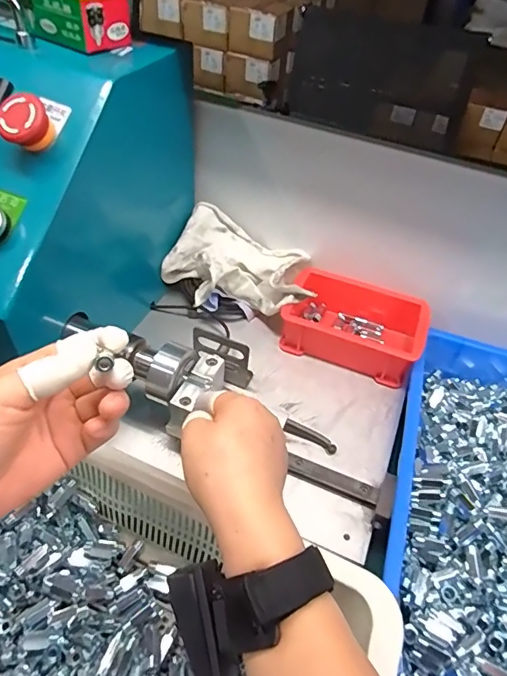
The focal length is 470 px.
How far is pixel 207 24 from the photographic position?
6.171ft

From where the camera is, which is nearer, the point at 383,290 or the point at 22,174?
the point at 22,174

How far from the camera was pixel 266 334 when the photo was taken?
21.67 inches

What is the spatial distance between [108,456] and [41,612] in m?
0.122

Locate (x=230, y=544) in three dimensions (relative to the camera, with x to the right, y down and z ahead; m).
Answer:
(-0.012, 0.112, 0.257)

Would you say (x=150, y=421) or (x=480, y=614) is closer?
(x=480, y=614)

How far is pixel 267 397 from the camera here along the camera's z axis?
0.484 meters

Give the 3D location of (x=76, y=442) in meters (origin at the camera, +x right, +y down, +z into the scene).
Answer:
(-0.110, 0.065, 0.293)

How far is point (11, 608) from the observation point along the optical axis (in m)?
0.344

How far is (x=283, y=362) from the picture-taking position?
1.703 feet

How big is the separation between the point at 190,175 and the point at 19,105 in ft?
0.742

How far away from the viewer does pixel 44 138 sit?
35.2 cm

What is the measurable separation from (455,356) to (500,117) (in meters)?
2.111

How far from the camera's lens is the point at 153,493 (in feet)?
1.154

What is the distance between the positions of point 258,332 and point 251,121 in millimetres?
227

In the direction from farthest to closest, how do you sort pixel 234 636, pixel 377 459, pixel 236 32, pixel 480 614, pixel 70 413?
pixel 236 32 > pixel 377 459 > pixel 480 614 > pixel 70 413 > pixel 234 636

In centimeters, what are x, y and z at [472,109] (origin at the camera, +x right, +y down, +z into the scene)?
(99.5, -103.9, 214.4)

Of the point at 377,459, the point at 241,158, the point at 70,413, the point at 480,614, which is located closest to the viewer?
the point at 70,413

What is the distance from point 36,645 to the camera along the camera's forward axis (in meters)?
0.333

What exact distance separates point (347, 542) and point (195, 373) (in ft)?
0.619

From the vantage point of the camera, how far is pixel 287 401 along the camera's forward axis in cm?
48.4

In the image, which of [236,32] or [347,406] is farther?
[236,32]

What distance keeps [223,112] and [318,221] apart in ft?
0.509
